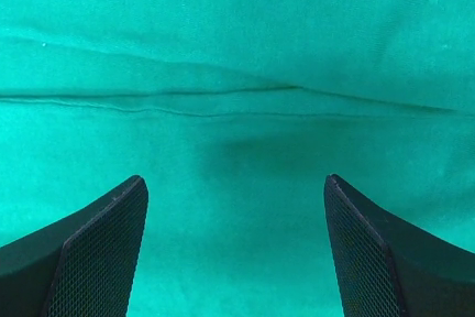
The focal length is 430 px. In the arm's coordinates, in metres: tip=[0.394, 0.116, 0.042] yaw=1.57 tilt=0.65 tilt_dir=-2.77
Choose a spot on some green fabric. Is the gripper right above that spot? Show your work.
Green fabric: at (233, 32)
Spot straight below the gripper: (252, 160)
Gap right in the picture ~ -0.006 m
Gap up in the picture ~ 0.050 m
Picture right, in the arm's axes = (cos(yaw), sin(yaw)) = (cos(1.57), sin(1.57)) = (0.001, 1.000)
Picture up, in the arm's axes = (-sin(yaw), cos(yaw)) = (-1.000, 0.001)
Move = gap right * picture right + gap up * picture up = -0.006 * (0.001, 1.000) + 0.050 * (-1.000, 0.001) = (-0.050, -0.006) m
New position = tip + move = (0.394, 0.116) + (-0.050, -0.006) = (0.344, 0.110) m
Length of the move = sqrt((-0.050)**2 + (-0.006)**2) = 0.050 m
Lined up (within 0.02 m)? 0.050 >= 0.02, so no
